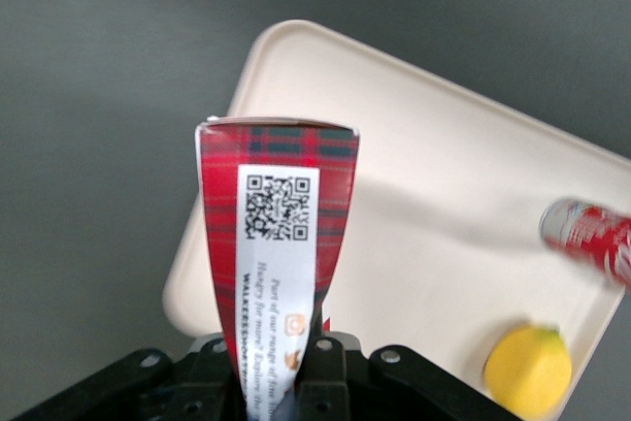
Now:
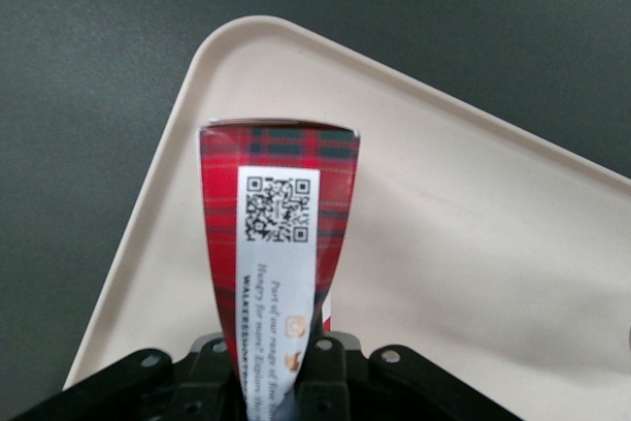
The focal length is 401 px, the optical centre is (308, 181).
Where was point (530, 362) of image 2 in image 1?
[471, 238]
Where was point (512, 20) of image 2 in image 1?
[462, 12]
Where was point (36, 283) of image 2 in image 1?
[167, 183]
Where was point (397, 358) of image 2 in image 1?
on the gripper
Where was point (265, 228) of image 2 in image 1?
moved
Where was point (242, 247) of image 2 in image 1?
moved
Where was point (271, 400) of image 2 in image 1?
moved
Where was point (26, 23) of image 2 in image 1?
[157, 26]
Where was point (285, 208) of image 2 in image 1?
moved
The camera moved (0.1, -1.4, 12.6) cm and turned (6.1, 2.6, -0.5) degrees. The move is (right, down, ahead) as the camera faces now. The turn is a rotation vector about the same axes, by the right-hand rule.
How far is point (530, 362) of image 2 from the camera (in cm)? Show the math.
Match in image 1: (471, 238)
Lens distortion: small
Corrected for the turn = (471, 238) rotated by (-6.1, -2.6, 0.5) degrees = (453, 282)
Parallax in y = 282 - 362 = -80 px
Pixels from centre = 282 - 181 = 101 px
Depth = (focal length * move down - pixels from centre * move ahead) / parallax = (401 * (-1.4) - 101 * 12.6) / (-80) = (-561.4 - 1272.6) / (-80) = -1834 / (-80) = 22.9 cm
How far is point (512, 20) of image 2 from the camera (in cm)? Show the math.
Match in image 1: (462, 12)
Lens distortion: small
Corrected for the turn = (462, 12) rotated by (-6.1, -2.6, 0.5) degrees = (437, 64)
Parallax in x = 437 - 512 = -75 px
Pixels from centre = 437 - 308 = 129 px
Depth = (focal length * move right - pixels from centre * move ahead) / parallax = (401 * 0.1 - 129 * 12.6) / (-75) = (40.1 - 1625.4) / (-75) = -1585.3 / (-75) = 21.1 cm
